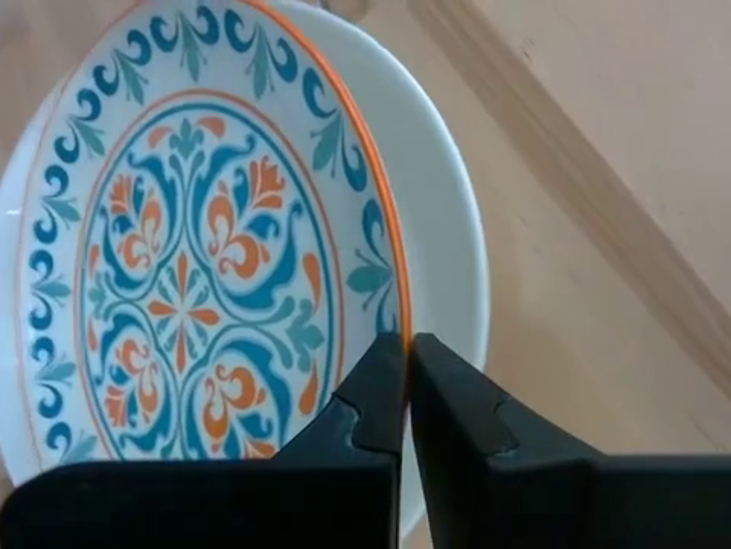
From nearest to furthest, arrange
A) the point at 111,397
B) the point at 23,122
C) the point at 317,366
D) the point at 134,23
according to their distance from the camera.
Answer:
the point at 317,366 < the point at 134,23 < the point at 111,397 < the point at 23,122

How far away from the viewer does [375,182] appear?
0.397 feet

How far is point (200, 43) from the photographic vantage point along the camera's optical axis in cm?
14.8

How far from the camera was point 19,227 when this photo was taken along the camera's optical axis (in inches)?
7.49

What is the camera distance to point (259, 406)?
5.87 inches

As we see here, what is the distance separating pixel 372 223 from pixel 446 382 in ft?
0.171

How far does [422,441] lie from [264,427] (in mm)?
73

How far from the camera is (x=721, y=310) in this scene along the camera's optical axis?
0.140 meters

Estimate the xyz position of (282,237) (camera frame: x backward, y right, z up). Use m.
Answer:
(-0.143, -0.024, 0.011)

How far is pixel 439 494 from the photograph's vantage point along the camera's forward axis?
0.261 feet

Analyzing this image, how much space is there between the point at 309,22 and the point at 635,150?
0.116 metres

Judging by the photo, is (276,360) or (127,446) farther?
(127,446)

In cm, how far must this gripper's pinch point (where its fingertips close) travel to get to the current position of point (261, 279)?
6.1

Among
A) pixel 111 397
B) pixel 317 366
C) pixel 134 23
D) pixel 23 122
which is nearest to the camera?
pixel 317 366

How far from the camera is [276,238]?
144 millimetres

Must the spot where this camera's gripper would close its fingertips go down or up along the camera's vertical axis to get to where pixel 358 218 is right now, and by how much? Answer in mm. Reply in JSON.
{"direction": "up", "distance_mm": 31}

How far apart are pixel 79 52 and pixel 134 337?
0.545ft

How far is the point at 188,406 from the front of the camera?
0.534 ft

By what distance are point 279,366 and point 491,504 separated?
97mm

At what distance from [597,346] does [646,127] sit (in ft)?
0.227

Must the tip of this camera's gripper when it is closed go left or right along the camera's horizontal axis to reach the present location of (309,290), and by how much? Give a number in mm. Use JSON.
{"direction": "left", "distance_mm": 28}

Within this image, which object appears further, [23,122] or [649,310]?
[23,122]

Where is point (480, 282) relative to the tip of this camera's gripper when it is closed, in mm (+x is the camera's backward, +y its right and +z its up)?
(-48, 24, 15)

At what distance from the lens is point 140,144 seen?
17.1 centimetres

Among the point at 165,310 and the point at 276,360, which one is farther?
the point at 165,310

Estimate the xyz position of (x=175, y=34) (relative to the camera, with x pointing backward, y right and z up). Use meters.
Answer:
(-0.152, -0.058, 0.074)

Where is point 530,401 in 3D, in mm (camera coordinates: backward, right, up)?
(-158, 53, -41)
